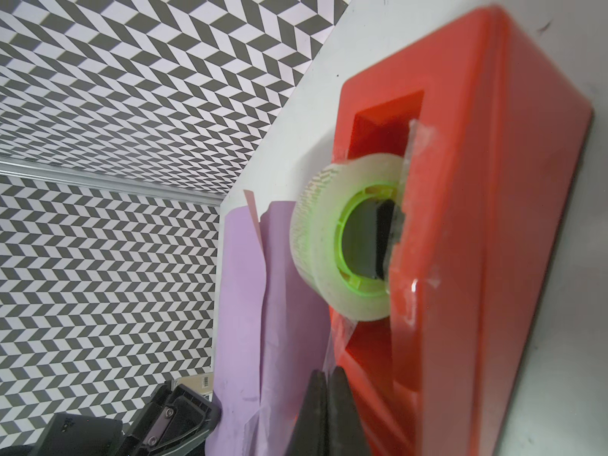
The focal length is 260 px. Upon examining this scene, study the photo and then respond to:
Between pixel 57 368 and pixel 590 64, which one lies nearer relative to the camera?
pixel 590 64

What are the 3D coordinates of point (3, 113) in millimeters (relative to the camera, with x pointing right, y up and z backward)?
(-491, 175, -411)

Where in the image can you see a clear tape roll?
(310, 220)

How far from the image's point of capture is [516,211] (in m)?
0.074

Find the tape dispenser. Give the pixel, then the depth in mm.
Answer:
(464, 237), 65 mm

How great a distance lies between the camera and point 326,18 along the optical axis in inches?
10.19

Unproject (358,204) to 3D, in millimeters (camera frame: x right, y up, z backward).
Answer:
(17, 7, -82)

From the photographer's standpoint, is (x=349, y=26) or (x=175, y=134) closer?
(x=349, y=26)

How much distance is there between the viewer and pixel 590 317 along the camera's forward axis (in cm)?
8.3

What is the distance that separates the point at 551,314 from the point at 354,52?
213 mm

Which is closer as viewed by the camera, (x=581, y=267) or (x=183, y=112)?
(x=581, y=267)

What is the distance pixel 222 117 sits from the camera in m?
0.430

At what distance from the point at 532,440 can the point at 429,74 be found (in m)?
0.123

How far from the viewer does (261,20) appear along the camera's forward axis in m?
0.265

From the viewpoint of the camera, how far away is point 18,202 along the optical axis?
0.586 metres

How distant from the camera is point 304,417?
0.068 metres

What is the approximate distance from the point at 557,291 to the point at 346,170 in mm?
85

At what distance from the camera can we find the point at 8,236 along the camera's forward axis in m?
0.574

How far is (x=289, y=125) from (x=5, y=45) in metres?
0.340
